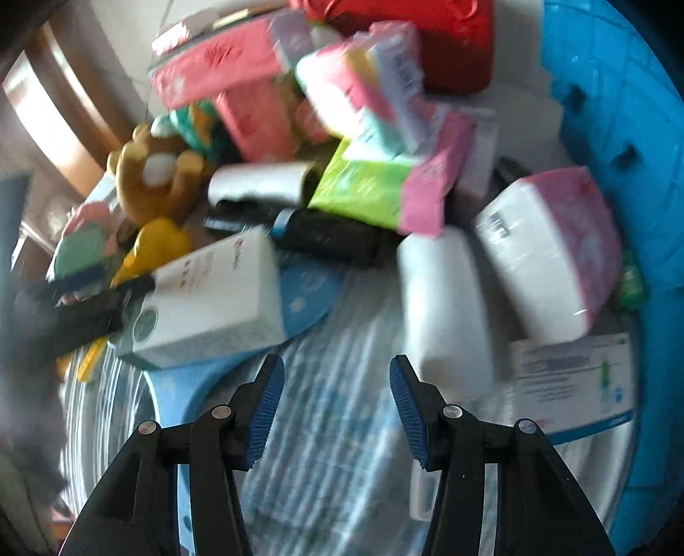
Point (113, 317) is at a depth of 137 mm.
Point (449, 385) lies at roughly 122 mm from the camera.
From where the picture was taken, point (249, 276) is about 160 mm away.
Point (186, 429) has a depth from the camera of 69 mm.
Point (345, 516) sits 123 mm from the camera.
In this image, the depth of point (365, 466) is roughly 136 mm.
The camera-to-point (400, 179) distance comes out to 155 mm.
